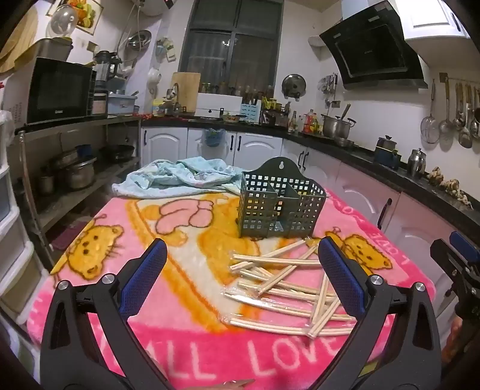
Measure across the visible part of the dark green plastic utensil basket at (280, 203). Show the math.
Actual size ≈ 17.6 cm
Edge pixels: (280, 236), (284, 157)
Apparent size = √((284 − 280)² + (236 − 157)²) = 79 px
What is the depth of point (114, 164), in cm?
114.3
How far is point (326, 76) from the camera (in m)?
1.679
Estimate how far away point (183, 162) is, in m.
0.669
